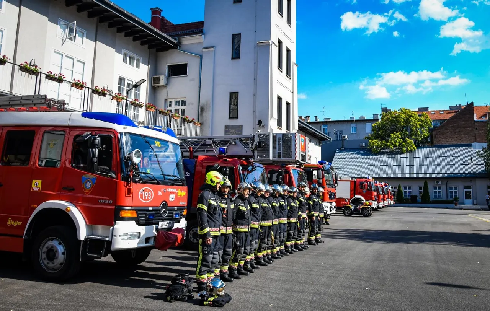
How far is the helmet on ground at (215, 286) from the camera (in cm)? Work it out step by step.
Edges: (207, 284), (226, 284)
True span: about 29.1 cm
Span in pixels = 226 - 207 = 19 px
Focal length: about 380 px
Distance from the camera = focal length * true span / span in pixels = 380 * 29.1 / 19 = 582.0 cm
